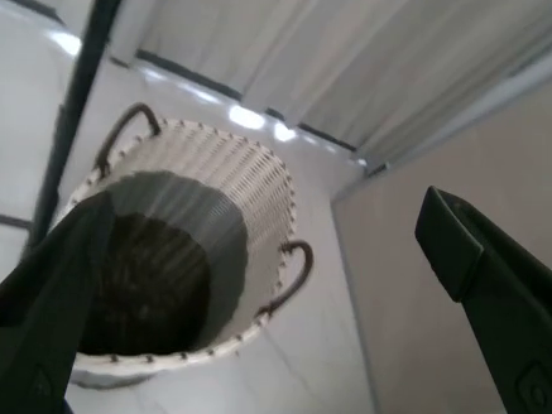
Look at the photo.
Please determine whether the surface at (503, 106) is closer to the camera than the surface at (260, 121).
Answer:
yep
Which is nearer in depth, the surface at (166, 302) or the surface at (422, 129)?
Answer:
the surface at (166, 302)
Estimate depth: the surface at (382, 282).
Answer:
1.33m
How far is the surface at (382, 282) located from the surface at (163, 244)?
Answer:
0.73m
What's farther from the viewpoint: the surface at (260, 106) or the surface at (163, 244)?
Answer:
the surface at (260, 106)
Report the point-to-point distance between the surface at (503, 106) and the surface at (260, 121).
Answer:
0.78m
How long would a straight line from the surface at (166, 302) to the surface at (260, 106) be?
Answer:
0.87m
